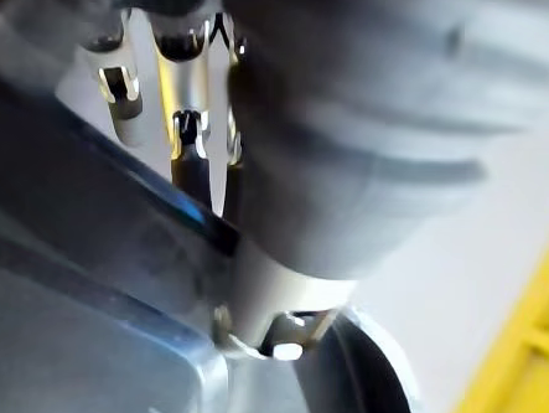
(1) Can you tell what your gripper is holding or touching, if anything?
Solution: A metallic, jointed fingertip seems to be against or just in front of a dark, glossy object, but it's not clear whether it is actually touching or holding it.
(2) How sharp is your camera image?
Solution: Rather blurry, especially close up.
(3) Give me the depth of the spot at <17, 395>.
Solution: approx. 5.2 in
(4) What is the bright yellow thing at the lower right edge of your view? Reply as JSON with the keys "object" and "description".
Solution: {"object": "unclear", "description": "part of a bright yellow, hard-looking item with a straight slanted edge, cut off by the frame"}
